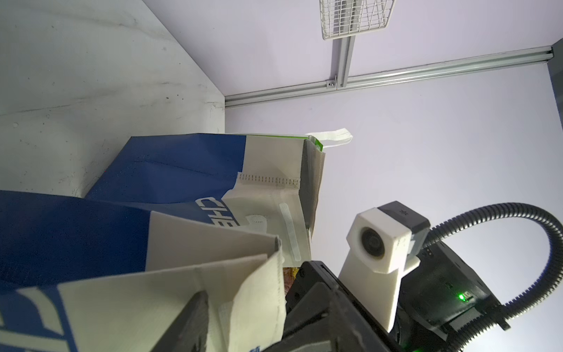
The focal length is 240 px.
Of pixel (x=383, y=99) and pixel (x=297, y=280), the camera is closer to pixel (x=297, y=280).
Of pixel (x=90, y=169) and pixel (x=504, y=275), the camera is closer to pixel (x=90, y=169).
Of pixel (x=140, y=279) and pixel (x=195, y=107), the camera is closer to pixel (x=140, y=279).
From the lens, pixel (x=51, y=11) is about 26.0 centimeters away.
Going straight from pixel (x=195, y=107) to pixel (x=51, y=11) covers 32.6 centimeters.
